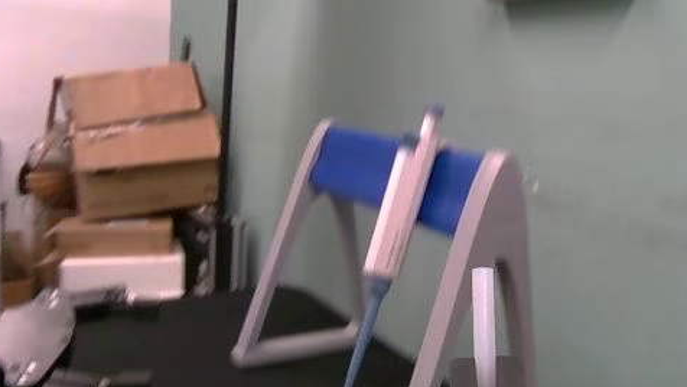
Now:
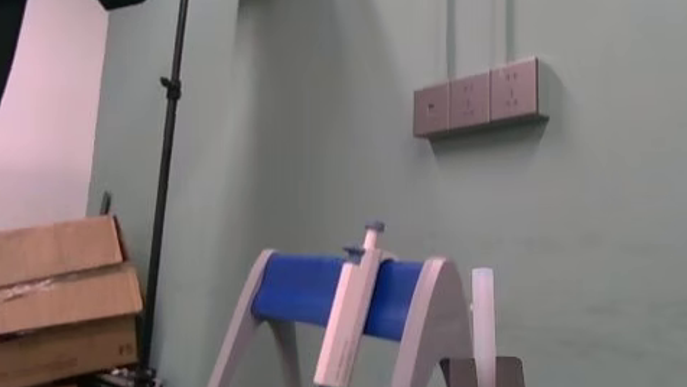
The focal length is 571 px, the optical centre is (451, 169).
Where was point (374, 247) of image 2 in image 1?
[431, 135]
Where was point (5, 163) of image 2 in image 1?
[91, 5]
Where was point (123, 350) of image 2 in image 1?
[207, 189]
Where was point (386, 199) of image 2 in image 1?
[454, 66]
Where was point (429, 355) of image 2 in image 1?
[482, 257]
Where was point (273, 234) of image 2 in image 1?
[341, 95]
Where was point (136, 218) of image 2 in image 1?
[213, 66]
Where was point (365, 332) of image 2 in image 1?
[418, 222]
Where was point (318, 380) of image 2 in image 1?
[368, 266]
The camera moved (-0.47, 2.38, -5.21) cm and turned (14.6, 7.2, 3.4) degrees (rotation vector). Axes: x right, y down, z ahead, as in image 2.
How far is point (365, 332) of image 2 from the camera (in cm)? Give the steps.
Match in image 1: (418, 222)
Lens distortion: small
Corrected for the turn = (418, 222) rotated by (-14.6, -7.2, -3.4) degrees = (349, 382)
Shift in y = 382 − 332 = 50 px
Pixels from centre = 382 − 169 = 213 px
Depth = (focal length × move down − pixels from centre × move ahead) / shift = (571 × 2.38 − 213 × (-5.21)) / 50 = (1358.98 − (-1109.73)) / 50 = 2468.71 / 50 = 49.4 cm
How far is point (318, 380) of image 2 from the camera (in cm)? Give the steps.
Match in image 1: (368, 266)
Lens distortion: small
Corrected for the turn = (368, 266) rotated by (-14.6, -7.2, -3.4) degrees = (294, 439)
Shift in y = 439 − 380 = 59 px
Pixels from centre = 439 − 169 = 270 px
Depth = (focal length × move down − pixels from centre × move ahead) / shift = (571 × 2.38 − 270 × (-5.21)) / 59 = (1358.98 − (-1406.7)) / 59 = 2765.68 / 59 = 46.9 cm
